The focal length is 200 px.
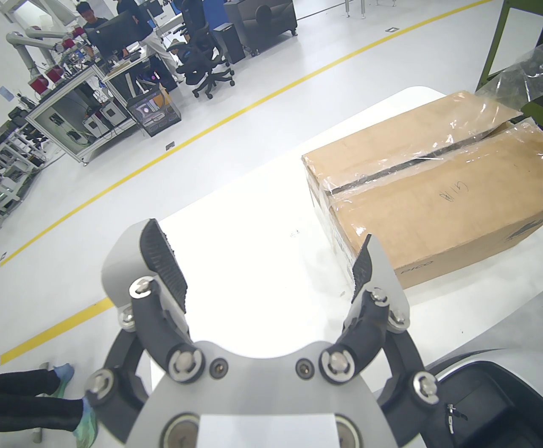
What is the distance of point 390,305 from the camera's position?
8.2 cm

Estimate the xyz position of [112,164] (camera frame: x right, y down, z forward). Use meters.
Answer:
(-1.979, -0.812, 2.563)

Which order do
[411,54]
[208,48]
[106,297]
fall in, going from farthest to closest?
[208,48], [411,54], [106,297]

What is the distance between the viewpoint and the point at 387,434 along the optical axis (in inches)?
1.89

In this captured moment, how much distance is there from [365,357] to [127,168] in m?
2.931

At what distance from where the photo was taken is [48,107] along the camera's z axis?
2324 mm

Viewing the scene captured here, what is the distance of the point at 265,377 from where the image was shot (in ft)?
0.189

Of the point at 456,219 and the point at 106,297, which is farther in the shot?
the point at 106,297

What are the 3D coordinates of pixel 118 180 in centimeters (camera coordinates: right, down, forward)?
(-165.8, -52.2, 226.1)

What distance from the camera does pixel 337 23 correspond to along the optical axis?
2.774 metres

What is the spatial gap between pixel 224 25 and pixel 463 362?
4345mm

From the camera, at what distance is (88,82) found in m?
2.823

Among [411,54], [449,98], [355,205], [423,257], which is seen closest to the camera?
[423,257]

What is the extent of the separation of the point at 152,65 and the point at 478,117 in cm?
429.1

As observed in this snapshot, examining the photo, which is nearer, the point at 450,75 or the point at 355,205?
the point at 355,205

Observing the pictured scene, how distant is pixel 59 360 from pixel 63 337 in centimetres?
15.6

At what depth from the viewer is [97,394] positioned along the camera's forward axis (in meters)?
0.061

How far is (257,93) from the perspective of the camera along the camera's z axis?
230.9 centimetres

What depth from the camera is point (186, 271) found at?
0.524 meters

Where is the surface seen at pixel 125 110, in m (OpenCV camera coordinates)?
(-1.905, -1.592, 2.676)

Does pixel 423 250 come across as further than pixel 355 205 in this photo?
No

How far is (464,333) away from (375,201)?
26.1cm

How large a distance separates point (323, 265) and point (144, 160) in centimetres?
256.6
